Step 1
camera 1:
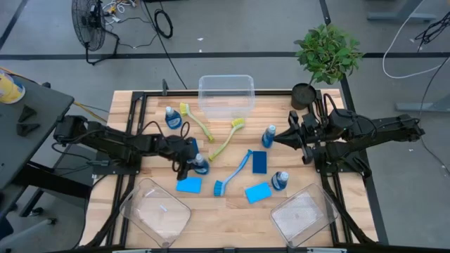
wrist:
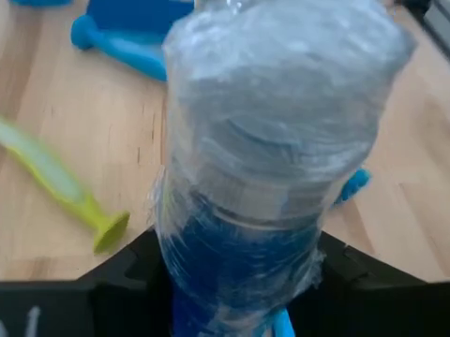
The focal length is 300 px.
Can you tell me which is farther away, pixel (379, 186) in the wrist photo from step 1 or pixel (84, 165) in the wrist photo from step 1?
pixel (379, 186) in the wrist photo from step 1
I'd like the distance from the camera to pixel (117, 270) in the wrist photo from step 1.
6.2 centimetres
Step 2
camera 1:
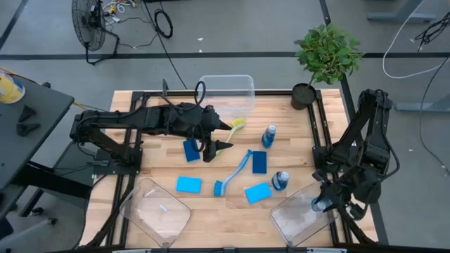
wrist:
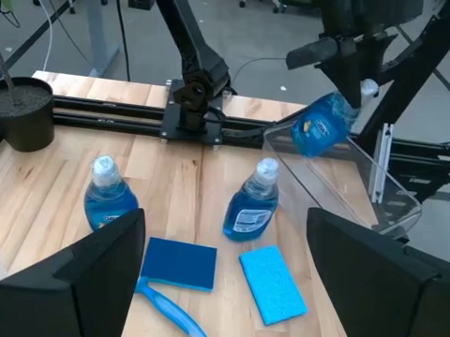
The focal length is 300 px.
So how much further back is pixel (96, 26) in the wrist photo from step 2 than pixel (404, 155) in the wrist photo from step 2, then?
126.8 centimetres
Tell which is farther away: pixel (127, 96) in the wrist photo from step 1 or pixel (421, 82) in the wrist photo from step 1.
pixel (421, 82) in the wrist photo from step 1
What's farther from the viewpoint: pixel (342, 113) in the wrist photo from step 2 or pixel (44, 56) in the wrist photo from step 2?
pixel (44, 56) in the wrist photo from step 2
